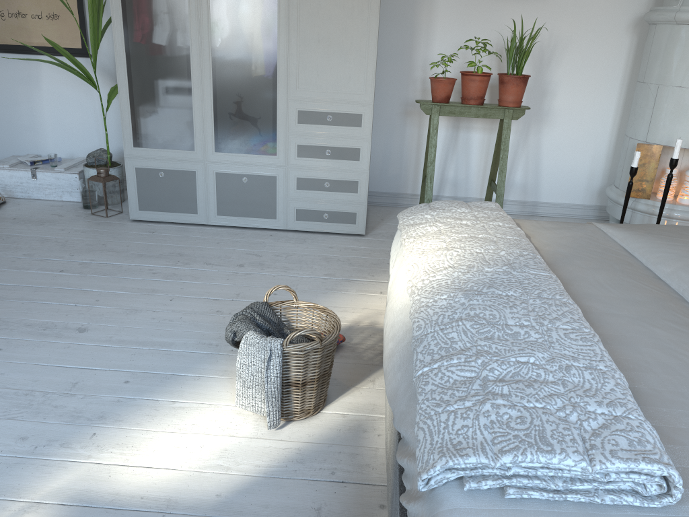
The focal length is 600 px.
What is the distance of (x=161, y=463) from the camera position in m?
1.68

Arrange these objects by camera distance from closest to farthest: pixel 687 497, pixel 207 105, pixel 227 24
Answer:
1. pixel 687 497
2. pixel 207 105
3. pixel 227 24

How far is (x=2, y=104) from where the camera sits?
4159 millimetres

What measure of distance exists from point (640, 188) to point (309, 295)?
2.09 meters

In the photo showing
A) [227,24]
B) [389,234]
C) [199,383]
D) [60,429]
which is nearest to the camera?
[60,429]

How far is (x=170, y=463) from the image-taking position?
1687 millimetres

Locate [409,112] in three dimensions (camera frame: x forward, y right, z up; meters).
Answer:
(4.02, 0.44, 1.06)

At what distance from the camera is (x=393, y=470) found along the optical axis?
1.38 meters

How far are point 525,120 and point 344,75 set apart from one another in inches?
56.1

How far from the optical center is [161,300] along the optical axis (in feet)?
8.69

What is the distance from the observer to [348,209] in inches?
139

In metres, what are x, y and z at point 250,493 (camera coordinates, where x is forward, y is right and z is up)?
(1.60, -0.25, -0.60)

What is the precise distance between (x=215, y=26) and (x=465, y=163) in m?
2.85

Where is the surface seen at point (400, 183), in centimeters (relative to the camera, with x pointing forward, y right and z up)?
(420, 40, 61)

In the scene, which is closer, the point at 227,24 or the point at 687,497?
the point at 687,497

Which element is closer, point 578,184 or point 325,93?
point 325,93

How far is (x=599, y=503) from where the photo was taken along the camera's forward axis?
0.88 metres

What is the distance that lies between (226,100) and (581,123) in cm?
336

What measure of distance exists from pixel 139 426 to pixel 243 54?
4439 millimetres

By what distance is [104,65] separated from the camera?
402 centimetres

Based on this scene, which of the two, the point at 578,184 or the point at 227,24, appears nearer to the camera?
the point at 578,184

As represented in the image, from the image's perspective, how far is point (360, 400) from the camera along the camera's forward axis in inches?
79.1

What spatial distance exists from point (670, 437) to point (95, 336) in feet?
6.62
